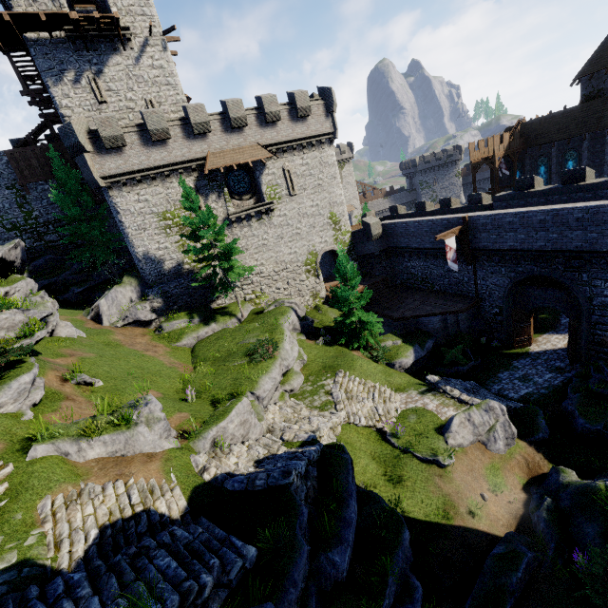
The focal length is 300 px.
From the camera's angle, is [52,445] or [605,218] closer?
[52,445]

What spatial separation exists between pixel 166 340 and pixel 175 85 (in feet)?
73.6

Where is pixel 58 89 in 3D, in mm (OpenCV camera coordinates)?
(-18731, -16340, 23188)

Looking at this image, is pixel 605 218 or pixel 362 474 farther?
pixel 605 218

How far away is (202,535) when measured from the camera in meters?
7.16

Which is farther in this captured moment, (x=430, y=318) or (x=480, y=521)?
(x=430, y=318)

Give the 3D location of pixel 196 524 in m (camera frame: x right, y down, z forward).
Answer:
(-2.75, 5.64, 7.77)

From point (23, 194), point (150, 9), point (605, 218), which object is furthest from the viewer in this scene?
point (23, 194)

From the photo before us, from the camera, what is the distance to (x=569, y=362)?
70.4 feet

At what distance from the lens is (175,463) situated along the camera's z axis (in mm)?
9602

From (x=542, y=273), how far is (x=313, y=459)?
20297 mm

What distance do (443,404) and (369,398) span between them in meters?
4.15

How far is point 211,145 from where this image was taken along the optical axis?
77.0ft

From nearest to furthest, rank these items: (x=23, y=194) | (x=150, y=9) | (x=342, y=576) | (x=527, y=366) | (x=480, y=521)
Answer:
(x=342, y=576) < (x=480, y=521) < (x=527, y=366) < (x=150, y=9) < (x=23, y=194)

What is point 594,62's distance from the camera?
3400cm

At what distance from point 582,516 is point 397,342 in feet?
45.2

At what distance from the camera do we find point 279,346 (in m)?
19.0

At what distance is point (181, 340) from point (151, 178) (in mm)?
12078

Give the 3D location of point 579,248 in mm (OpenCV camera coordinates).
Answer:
(16412, -3316, 18141)

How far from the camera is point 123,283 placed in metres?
23.3

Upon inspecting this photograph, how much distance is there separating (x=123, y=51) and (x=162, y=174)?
11641 millimetres

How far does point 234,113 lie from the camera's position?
23.3 metres

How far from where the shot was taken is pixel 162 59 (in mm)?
25859
